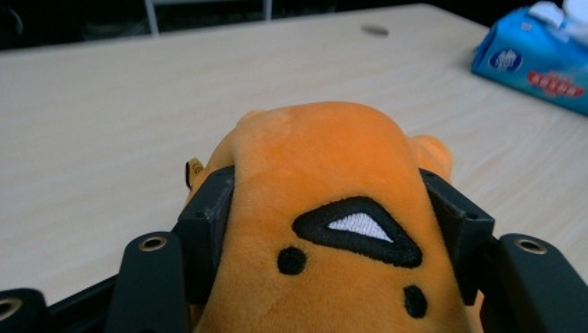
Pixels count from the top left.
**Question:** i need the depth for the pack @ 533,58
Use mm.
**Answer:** Around 370mm.

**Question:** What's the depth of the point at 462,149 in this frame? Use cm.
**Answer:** Around 29.6cm.

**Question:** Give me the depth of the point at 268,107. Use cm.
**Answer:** Around 31.5cm.

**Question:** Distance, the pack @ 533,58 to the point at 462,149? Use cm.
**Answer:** Around 18.9cm.

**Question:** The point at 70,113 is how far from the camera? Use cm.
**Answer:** Around 27.5cm.

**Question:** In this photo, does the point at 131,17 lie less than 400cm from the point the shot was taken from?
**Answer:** Yes.

